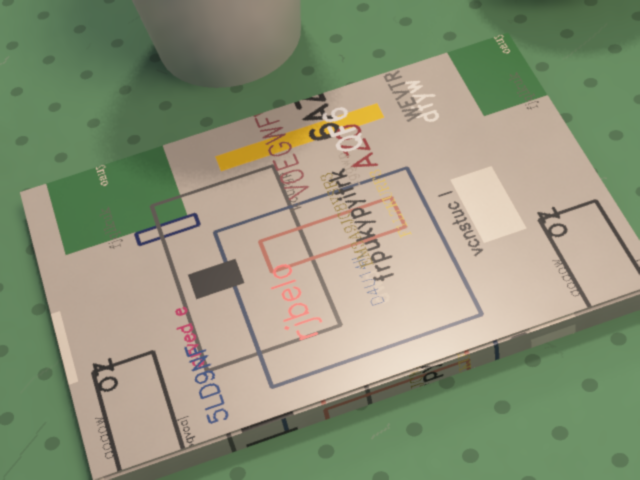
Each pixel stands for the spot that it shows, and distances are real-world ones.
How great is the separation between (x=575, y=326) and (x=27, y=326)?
18.1 centimetres

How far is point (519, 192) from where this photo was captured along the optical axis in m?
0.49

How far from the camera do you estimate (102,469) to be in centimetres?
44.4

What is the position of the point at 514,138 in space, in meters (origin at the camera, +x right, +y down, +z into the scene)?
(0.067, -0.035, 0.507)

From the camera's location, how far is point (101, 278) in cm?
49.2

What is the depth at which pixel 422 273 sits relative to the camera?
1.558 feet

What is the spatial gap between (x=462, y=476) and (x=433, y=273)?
0.232 ft

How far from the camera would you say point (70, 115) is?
55.9 centimetres

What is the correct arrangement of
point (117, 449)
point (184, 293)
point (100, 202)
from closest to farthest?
point (117, 449), point (184, 293), point (100, 202)

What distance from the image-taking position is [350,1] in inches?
22.79

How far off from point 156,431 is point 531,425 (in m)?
0.11

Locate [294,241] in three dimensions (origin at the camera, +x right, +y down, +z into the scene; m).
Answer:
(-0.008, 0.001, 0.491)

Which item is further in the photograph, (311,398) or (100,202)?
(100,202)

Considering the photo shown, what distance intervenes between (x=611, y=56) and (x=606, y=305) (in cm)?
12.1

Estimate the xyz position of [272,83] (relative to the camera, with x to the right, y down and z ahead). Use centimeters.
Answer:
(-1.8, -5.9, 55.5)

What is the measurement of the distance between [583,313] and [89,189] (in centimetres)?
17.9

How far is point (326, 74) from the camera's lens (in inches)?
21.82

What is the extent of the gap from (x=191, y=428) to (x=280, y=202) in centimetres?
9.2

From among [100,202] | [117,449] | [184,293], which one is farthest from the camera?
[100,202]

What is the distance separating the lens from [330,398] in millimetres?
450

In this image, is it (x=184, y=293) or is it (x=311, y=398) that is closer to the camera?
(x=311, y=398)

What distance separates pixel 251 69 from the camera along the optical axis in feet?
1.81

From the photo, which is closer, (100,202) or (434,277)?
(434,277)
